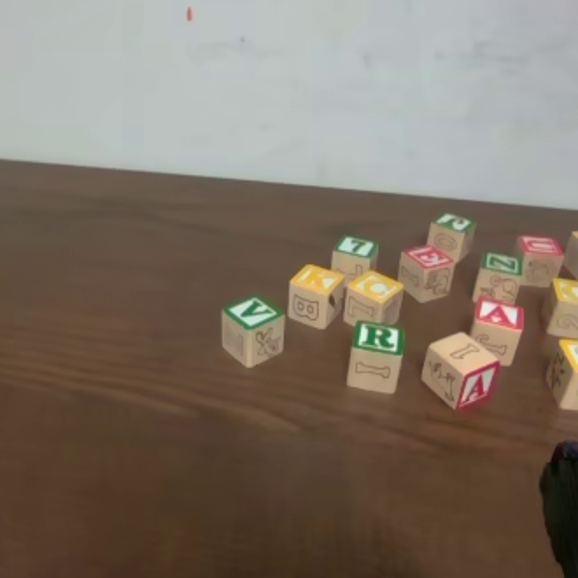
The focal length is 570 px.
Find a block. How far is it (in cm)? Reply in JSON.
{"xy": [463, 370], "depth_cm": 32.1}
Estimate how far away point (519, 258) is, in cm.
44.7
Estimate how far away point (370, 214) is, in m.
0.561
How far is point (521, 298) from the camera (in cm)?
43.9
